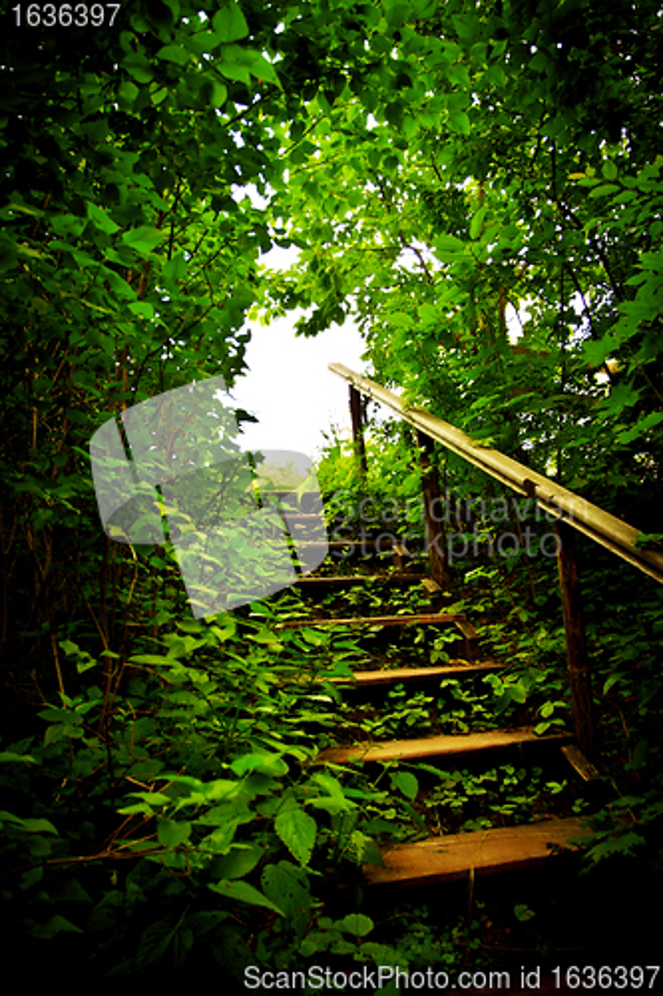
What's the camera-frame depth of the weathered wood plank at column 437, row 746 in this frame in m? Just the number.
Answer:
1.86
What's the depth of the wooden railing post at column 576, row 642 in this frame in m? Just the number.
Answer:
1.89
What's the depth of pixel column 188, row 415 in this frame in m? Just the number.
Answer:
1.87
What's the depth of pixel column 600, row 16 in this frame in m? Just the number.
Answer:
1.59
